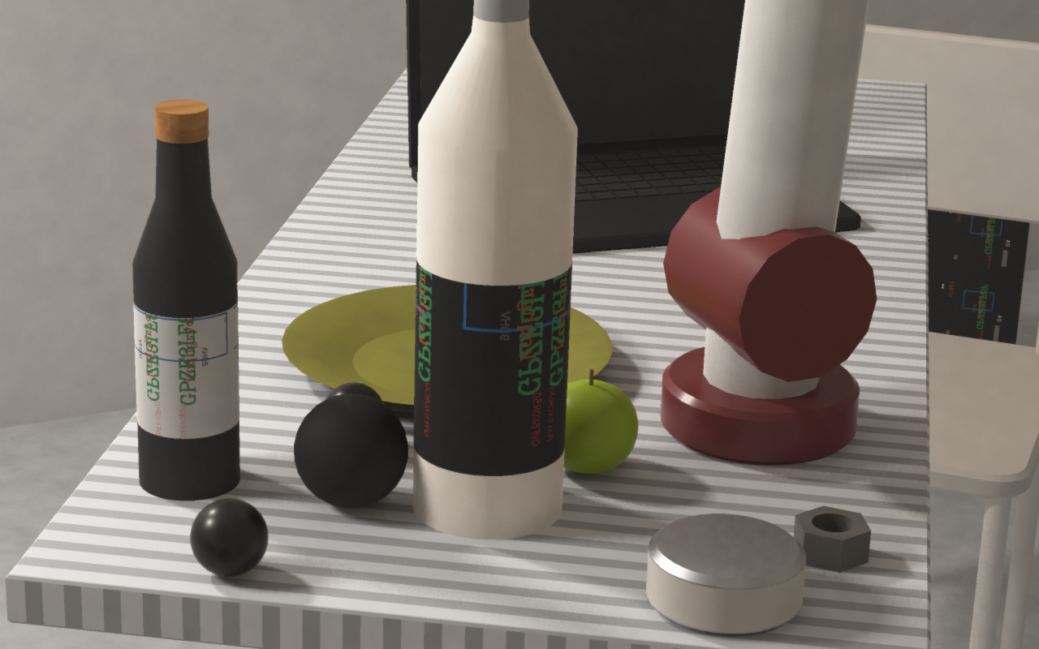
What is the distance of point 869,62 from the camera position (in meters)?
2.924

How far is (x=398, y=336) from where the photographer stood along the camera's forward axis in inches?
64.24

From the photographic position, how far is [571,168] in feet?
4.275

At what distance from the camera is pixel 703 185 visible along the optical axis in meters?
1.939

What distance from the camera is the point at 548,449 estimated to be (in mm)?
1351

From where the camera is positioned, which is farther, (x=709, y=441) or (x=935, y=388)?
(x=935, y=388)

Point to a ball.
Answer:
[229, 537]

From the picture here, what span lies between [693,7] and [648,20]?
0.138 feet

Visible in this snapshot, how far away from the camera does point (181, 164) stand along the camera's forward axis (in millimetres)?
1330

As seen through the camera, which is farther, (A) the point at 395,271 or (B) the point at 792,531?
(A) the point at 395,271

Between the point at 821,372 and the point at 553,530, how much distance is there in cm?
20.9

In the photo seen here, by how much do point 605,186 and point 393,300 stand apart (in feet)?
1.066

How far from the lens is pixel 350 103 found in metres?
3.859

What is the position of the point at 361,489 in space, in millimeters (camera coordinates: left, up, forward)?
(90, -95, 1357)

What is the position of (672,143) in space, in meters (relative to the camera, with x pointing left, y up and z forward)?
(-0.132, 0.155, 2.038)

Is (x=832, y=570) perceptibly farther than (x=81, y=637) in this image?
No

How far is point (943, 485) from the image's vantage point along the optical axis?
2647 millimetres

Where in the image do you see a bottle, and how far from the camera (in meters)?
(493, 286), 1.298 meters

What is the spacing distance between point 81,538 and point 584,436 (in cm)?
29.9
